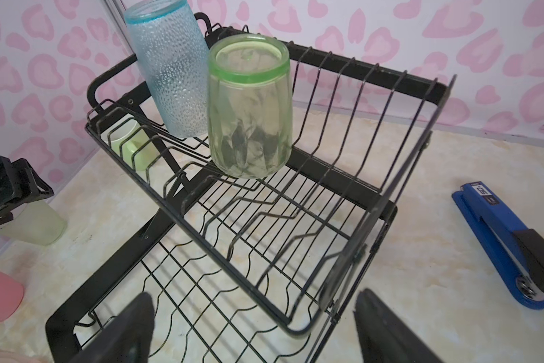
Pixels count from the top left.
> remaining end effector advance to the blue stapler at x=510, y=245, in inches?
That'd be 6.4 inches.
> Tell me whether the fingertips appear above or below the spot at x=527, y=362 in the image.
The fingertips appear above the spot at x=527, y=362 in the image.
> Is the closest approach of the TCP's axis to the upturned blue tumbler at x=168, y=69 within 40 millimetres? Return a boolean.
false
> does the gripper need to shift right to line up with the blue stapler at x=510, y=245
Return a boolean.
true
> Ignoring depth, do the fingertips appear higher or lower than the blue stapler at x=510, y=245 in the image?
In the image, the fingertips appear lower than the blue stapler at x=510, y=245.
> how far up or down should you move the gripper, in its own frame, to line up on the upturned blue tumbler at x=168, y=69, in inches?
The gripper should go 2.3 inches up.
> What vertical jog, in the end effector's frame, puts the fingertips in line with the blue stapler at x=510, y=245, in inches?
The gripper should go 5.1 inches down.
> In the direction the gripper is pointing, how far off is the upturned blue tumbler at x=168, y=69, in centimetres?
18.0 centimetres in the pointing direction.
